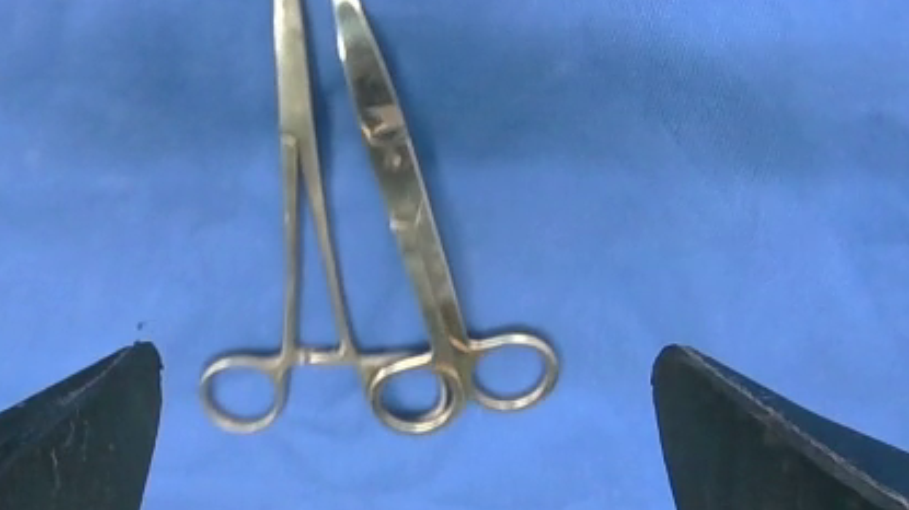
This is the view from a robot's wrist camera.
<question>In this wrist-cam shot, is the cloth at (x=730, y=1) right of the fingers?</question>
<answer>yes</answer>
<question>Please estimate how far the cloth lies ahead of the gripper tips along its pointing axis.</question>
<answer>3.1 inches</answer>
